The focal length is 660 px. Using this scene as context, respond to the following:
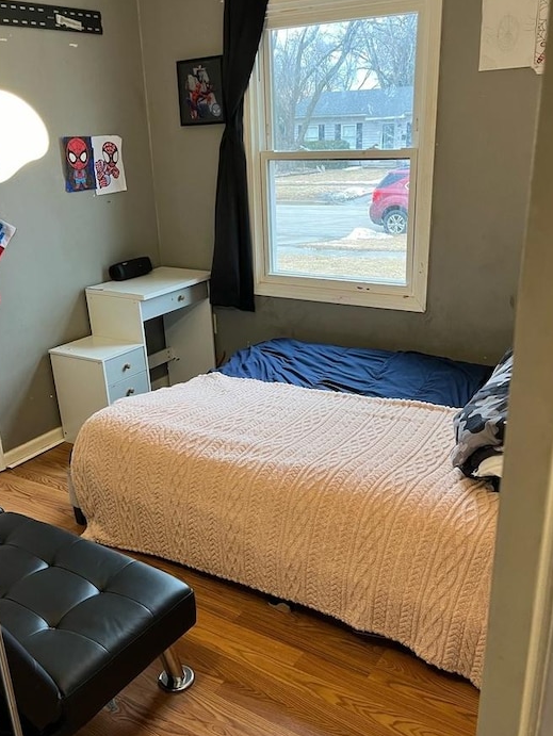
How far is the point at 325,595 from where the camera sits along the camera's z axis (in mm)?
2023

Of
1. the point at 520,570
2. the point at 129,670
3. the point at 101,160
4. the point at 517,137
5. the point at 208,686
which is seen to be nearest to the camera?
the point at 520,570

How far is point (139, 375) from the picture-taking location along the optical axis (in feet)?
11.1

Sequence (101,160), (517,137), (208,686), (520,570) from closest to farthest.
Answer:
(520,570)
(208,686)
(517,137)
(101,160)

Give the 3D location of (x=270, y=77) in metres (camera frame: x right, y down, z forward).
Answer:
(-0.03, -1.47, 3.39)

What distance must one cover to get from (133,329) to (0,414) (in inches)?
30.1

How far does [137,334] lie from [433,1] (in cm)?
202

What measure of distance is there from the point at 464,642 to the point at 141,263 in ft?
8.91

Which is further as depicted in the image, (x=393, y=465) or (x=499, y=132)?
(x=499, y=132)

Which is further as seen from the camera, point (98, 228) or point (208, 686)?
point (98, 228)

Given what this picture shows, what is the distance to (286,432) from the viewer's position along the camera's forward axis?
2347 mm

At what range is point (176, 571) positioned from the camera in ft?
7.88

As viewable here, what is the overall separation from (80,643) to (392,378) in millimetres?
1747

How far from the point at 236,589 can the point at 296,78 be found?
2.46m

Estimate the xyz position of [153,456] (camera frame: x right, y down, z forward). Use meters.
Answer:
(-0.43, 0.31, 2.31)

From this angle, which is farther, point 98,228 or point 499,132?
point 98,228

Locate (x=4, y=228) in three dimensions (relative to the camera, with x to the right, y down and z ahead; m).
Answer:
(-1.25, -0.64, 3.05)

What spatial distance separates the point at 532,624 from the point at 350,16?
313cm

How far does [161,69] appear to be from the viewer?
144 inches

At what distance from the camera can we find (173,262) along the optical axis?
3976 millimetres

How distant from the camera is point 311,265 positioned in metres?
3.61

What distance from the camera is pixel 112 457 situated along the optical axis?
7.87ft

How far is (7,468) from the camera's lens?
321 centimetres
